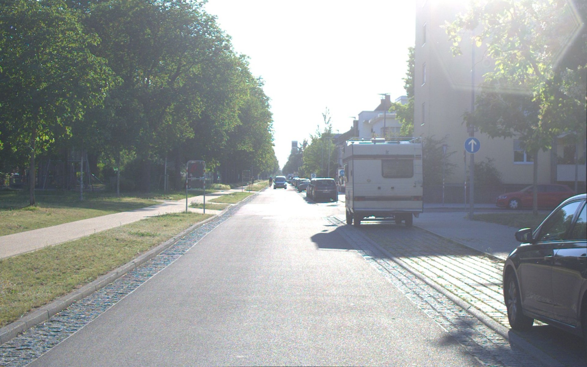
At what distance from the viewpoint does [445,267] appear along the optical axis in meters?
19.1

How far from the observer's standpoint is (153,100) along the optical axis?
60176 mm

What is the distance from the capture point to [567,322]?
9209 mm

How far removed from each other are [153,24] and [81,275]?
46433 millimetres

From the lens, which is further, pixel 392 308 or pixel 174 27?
pixel 174 27

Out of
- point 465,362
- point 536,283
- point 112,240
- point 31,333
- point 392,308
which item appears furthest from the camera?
point 112,240

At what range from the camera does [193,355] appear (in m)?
9.06

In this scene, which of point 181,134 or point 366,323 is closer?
point 366,323

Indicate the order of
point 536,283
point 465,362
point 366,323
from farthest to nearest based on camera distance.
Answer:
1. point 366,323
2. point 536,283
3. point 465,362

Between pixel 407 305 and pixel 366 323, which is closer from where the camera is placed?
pixel 366 323

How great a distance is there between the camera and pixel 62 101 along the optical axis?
34.6 m

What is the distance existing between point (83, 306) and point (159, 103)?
1921 inches

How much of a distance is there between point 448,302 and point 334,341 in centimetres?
421

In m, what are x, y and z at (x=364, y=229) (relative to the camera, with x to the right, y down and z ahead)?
(2.24, 1.53, 32.26)

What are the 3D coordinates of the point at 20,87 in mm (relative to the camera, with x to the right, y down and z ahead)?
(-9320, -3134, 36018)

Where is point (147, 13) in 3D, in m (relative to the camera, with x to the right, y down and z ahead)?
(-8.52, -9.76, 61.98)

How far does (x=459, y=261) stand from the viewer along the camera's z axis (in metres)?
20.5

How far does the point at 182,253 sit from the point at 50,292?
8494 millimetres

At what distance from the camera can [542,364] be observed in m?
9.00

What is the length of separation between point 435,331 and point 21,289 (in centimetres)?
593

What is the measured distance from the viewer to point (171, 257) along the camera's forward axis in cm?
2135

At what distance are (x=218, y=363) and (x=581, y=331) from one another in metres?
3.02

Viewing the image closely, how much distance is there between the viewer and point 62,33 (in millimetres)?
35216
